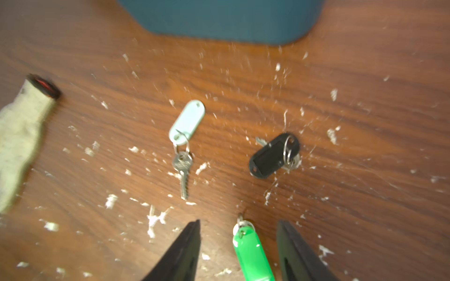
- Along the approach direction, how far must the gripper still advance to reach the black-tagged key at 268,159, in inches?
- 2.2 inches.
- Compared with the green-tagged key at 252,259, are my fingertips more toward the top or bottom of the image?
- The fingertips are nearer the top of the image than the green-tagged key at 252,259.
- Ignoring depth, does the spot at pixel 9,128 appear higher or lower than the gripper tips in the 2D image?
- In the 2D image, the spot at pixel 9,128 appears higher than the gripper tips.
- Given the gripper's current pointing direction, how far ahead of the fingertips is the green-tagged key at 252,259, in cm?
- I'd say 1.0 centimeters.
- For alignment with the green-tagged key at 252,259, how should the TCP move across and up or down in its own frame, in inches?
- The gripper should go 0.6 inches to the right and 1.8 inches down.
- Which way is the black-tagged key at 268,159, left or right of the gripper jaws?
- The black-tagged key at 268,159? right.
